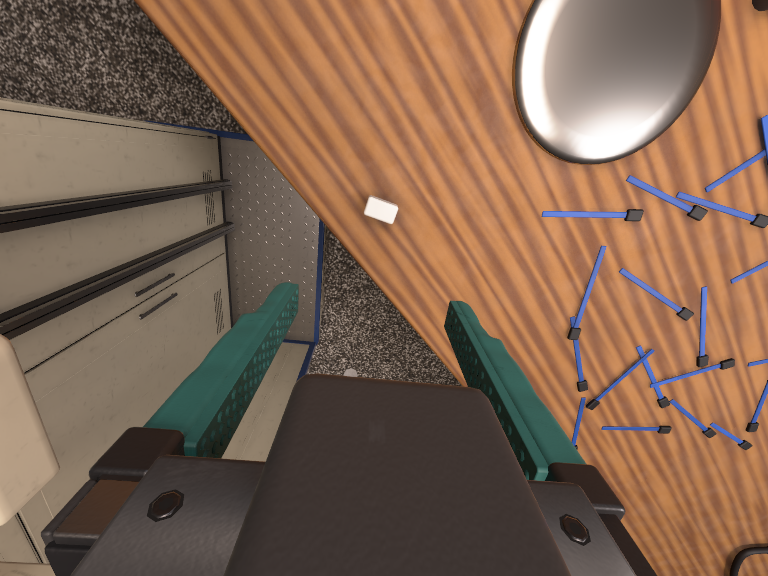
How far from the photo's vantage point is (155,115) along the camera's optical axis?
1.099 m

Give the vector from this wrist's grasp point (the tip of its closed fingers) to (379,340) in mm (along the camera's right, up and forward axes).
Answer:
(-16, -240, 1303)

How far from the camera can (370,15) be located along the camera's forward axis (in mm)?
415

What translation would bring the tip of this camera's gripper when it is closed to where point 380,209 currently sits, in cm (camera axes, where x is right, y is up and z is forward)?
(0.0, 13.3, 31.5)

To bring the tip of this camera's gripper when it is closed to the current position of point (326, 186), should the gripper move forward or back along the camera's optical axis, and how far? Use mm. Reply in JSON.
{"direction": "forward", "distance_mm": 329}

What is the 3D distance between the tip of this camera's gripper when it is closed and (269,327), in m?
0.063

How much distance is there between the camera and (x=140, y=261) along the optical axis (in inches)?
25.91

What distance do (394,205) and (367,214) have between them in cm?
4.5

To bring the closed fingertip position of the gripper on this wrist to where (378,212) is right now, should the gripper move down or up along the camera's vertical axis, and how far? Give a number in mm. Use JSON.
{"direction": "up", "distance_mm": 128}

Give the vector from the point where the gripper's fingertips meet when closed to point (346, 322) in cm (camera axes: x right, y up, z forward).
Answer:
(-16.8, -15.0, 126.3)

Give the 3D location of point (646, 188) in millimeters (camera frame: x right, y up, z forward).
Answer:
(429, 163, 505)

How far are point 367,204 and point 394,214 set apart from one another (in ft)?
0.148

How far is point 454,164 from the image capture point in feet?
1.603

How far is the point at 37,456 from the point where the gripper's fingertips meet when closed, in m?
0.314

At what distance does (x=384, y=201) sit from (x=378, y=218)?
28 millimetres

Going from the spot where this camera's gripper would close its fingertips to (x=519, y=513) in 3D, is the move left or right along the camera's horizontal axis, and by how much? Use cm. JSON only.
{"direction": "right", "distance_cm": 2.0}

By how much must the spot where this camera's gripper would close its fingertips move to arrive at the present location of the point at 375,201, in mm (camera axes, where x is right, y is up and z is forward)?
(-8, 144, 311)

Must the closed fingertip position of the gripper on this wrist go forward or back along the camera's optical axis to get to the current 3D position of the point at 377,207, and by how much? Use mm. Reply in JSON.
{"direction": "forward", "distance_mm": 314}

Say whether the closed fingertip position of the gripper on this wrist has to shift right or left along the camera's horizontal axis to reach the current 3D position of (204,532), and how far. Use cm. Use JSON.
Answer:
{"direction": "left", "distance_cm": 2.1}

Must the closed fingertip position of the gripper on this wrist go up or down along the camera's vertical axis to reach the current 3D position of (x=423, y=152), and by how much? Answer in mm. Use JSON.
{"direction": "up", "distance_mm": 221}
